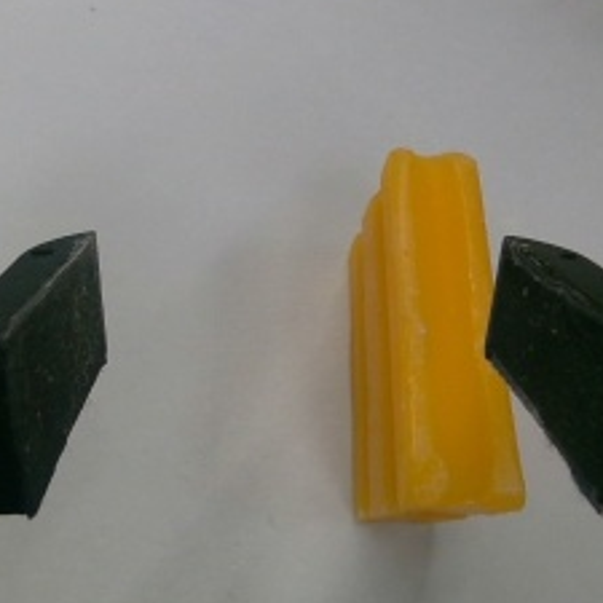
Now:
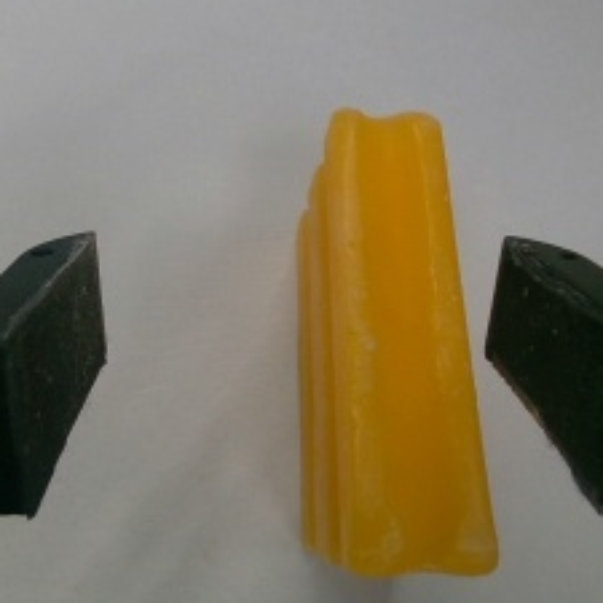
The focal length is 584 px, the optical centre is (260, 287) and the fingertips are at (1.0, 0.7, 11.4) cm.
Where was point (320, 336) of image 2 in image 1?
[375, 331]
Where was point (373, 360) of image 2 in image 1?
[425, 341]
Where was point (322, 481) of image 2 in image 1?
[378, 447]
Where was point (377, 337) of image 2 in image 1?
[427, 324]
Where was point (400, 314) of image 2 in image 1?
[446, 307]
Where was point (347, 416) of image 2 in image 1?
[403, 384]
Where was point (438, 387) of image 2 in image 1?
[476, 363]
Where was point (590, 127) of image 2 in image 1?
out of view
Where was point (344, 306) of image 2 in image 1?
[400, 300]
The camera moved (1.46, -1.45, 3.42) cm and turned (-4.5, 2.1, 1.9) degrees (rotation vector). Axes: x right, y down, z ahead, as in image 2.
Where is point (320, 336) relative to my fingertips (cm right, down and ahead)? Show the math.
In image 1: (375, 331)
Lens distortion: small
With the camera's turn undone = (375, 331) rotated by (4.5, -2.1, -1.9) degrees = (353, 281)
Shift in y = 281 - 336 = -55 px
Pixels from centre = 281 - 287 = -6 px
Depth = (focal length * move down - pixels from centre * move ahead) / shift = (584 * (-1.45) - (-6) * 3.42) / (-55) = (-846.8 - (-20.52)) / (-55) = -826.28 / (-55) = 15.0 cm
Right of the camera = (x - centre x) * depth / focal length = (320 - 260) * 15.0 / 584 = 1.5 cm
Down from the camera = (y - centre y) * depth / focal length = (336 - 287) * 15.0 / 584 = 1.3 cm
From the fingertips = (right, down, depth) - fingertips = (1.5, 1.3, 15.0) - (1.0, 0.7, 11.4) = (0.5, 0.6, 3.6) cm
Would the fingertips close on that exact spot? no
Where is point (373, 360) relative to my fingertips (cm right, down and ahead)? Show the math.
In image 1: (425, 341)
Lens distortion: small
With the camera's turn undone = (425, 341) rotated by (4.5, -2.1, -1.9) degrees = (402, 290)
Shift in y = 290 - 360 = -70 px
Pixels from centre = 290 - 287 = 3 px
Depth = (focal length * move down - pixels from centre * move ahead) / shift = (584 * (-1.45) - 3 * 3.42) / (-70) = (-846.8 - 10.26) / (-70) = -857.06 / (-70) = 12.2 cm
Right of the camera = (x - centre x) * depth / focal length = (373 - 260) * 12.2 / 584 = 2.4 cm
Down from the camera = (y - centre y) * depth / focal length = (360 - 287) * 12.2 / 584 = 1.5 cm
From the fingertips = (right, down, depth) - fingertips = (2.4, 1.5, 12.2) - (1.0, 0.7, 11.4) = (1.4, 0.8, 0.8) cm
Would the fingertips close on that exact spot? maybe
